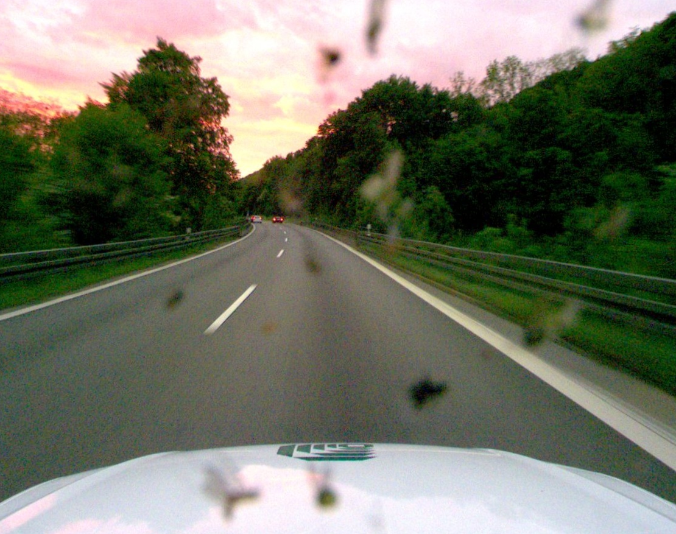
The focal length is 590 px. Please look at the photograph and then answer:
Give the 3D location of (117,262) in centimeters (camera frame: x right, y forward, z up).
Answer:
(-734, 1940, 18)

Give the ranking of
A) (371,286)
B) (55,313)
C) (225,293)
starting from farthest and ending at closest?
(371,286) > (225,293) > (55,313)

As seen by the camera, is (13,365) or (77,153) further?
(77,153)

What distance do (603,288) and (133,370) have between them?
5847 millimetres

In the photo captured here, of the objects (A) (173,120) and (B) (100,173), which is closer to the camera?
(B) (100,173)

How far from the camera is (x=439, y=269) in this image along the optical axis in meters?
15.5

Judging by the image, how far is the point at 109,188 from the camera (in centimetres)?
2477

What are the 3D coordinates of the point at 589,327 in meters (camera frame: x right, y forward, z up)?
(3.04, 7.39, -0.71)

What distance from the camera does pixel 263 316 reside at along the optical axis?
384 inches

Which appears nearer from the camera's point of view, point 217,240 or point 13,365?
point 13,365

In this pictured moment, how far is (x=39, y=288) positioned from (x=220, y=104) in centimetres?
4520

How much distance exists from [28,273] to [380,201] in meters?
56.0

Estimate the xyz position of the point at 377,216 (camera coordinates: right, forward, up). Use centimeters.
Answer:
(430, 6643, 569)

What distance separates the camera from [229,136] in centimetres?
6087

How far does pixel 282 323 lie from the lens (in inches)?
362

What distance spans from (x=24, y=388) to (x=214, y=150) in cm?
5600

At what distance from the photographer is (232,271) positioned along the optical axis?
1896 centimetres

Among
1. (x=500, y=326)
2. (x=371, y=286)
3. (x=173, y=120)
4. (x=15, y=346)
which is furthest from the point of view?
(x=173, y=120)

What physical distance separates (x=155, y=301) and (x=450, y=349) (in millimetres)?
6920

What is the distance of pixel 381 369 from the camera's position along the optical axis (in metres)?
6.23

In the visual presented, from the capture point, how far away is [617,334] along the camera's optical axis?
22.5ft

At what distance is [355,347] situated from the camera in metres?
7.36

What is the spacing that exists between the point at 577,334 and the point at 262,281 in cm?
976
